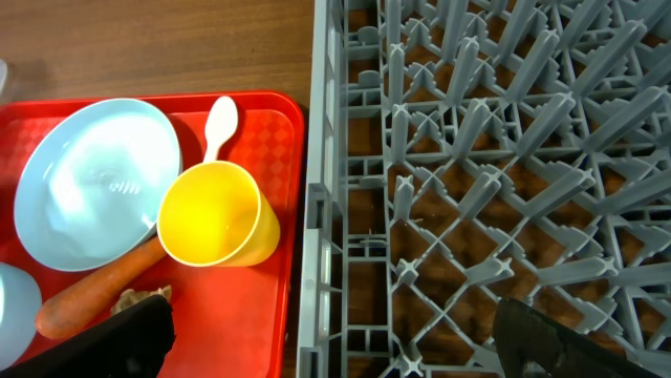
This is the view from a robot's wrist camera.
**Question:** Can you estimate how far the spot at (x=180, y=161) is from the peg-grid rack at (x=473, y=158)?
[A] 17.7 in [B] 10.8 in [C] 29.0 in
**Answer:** [B]

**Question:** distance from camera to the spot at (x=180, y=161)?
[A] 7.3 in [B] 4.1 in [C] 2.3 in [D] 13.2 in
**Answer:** [D]

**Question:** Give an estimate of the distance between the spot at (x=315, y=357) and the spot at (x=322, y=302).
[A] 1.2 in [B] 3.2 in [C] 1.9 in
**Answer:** [A]

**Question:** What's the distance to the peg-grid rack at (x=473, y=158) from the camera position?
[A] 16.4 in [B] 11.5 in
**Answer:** [B]

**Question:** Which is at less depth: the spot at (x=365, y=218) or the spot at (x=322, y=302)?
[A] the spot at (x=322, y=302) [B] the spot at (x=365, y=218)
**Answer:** [A]

